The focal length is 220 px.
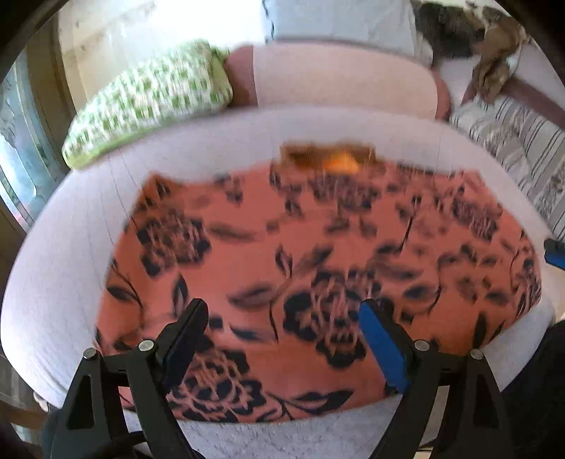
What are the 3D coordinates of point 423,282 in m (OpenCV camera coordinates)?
(0.109, 0.034, 0.139)

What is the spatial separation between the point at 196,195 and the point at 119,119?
42.3 cm

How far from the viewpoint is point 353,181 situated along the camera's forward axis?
0.771 feet

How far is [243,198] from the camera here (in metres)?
0.220

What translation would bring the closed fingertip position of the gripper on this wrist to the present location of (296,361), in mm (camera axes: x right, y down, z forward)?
(9, 38, -15)

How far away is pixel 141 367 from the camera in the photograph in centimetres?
5.5

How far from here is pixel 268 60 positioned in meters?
0.473

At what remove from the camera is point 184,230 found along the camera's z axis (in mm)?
190

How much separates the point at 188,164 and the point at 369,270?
0.320 metres

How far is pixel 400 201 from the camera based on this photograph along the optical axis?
208 mm

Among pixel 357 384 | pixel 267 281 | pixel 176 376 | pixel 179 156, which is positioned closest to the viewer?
pixel 176 376

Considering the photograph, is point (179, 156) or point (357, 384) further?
point (179, 156)

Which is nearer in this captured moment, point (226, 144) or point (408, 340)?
point (408, 340)

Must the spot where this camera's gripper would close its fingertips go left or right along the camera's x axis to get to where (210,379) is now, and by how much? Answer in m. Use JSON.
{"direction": "left", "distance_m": 0.043}

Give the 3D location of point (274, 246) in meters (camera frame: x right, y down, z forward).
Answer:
(-0.006, 0.006, 0.171)

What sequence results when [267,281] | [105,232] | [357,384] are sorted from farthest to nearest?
[105,232] → [267,281] → [357,384]

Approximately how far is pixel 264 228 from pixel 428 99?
2.670 ft

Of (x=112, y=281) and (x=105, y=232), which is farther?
(x=105, y=232)

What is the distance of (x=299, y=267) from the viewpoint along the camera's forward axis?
0.157 meters

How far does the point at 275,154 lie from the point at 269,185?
0.125 m

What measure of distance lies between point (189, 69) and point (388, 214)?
562 millimetres

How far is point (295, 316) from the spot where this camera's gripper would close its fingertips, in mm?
17

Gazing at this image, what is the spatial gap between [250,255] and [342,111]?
1.743 ft

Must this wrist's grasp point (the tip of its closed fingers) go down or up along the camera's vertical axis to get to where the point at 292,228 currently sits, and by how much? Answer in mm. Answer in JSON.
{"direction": "up", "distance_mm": 44}

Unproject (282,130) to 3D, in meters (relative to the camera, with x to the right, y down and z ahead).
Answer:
(0.002, -0.222, 0.403)

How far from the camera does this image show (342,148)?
0.914 ft

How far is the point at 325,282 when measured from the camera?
0.148 m
